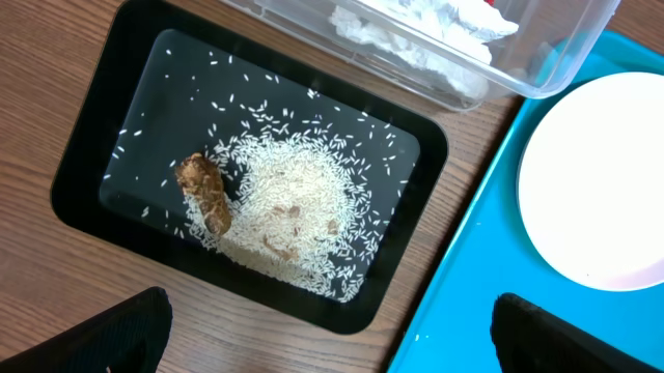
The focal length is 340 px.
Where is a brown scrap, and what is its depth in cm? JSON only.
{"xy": [197, 174], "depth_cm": 26.9}
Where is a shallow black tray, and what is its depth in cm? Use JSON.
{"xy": [84, 207], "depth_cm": 27.8}
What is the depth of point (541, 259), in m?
0.309
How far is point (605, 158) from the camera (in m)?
0.295
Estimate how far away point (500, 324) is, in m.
0.092
